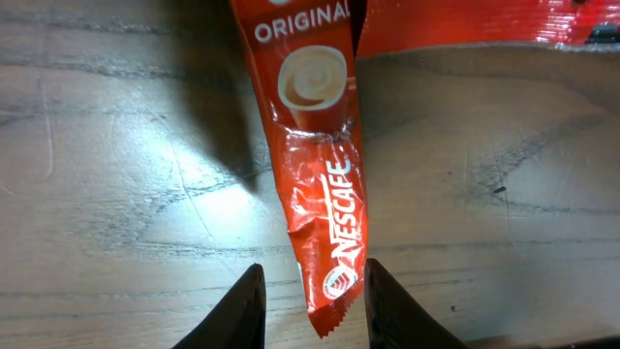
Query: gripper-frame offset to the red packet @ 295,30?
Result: 0.2 centimetres left, 7.1 centimetres up, 0.8 centimetres forward.
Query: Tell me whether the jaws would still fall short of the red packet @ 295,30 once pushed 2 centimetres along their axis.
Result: No.
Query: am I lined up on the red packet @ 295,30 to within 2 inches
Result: No.
